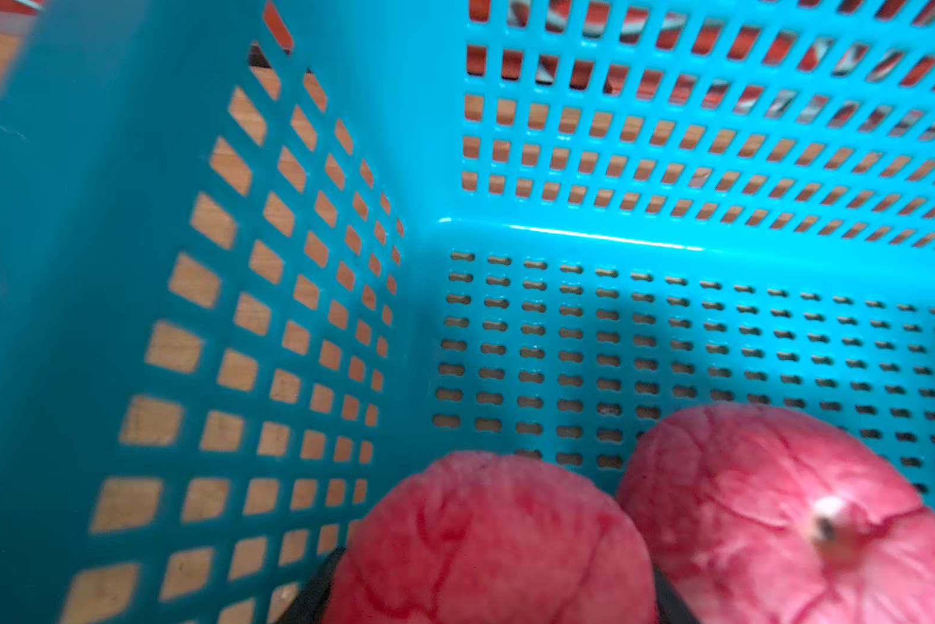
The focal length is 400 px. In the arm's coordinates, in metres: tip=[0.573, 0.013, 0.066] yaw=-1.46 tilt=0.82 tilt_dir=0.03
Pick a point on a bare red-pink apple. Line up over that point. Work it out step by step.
Bare red-pink apple: at (487, 539)
Spot straight below the gripper: (490, 566)
Gap right in the image: about -0.003 m
Gap up in the image: about 0.007 m
Image right, in the arm's axes = (cos(yaw), sin(yaw)) = (cos(-1.46), sin(-1.46)) = (0.111, -0.994)
Image up, in the arm's axes = (-sin(yaw), cos(yaw)) = (0.994, 0.111)
Move = gap right * image right + gap up * image up = -0.003 * (0.111, -0.994) + 0.007 * (0.994, 0.111) = (0.007, 0.004) m
Target = tip + move = (0.573, 0.013) + (0.007, 0.004) = (0.580, 0.017) m
Length of the move = sqrt(0.007^2 + 0.004^2) = 0.008 m
Lined up before the move (within 0.02 m)? 0.008 < 0.02, so yes
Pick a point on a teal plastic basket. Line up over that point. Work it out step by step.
Teal plastic basket: at (101, 245)
Spot straight below the gripper: (490, 566)
Gap right in the image: about -0.063 m
Gap up in the image: about 0.047 m
Image right, in the arm's axes = (cos(yaw), sin(yaw)) = (cos(-1.46), sin(-1.46)) = (0.111, -0.994)
Image up, in the arm's axes = (-sin(yaw), cos(yaw)) = (0.994, 0.111)
Move = gap right * image right + gap up * image up = -0.063 * (0.111, -0.994) + 0.047 * (0.994, 0.111) = (0.040, 0.068) m
Target = tip + move = (0.573, 0.013) + (0.040, 0.068) = (0.613, 0.081) m
Length of the move = sqrt(0.040^2 + 0.068^2) = 0.079 m
Lined up before the move (within 0.02 m)? 0.079 >= 0.02, so no
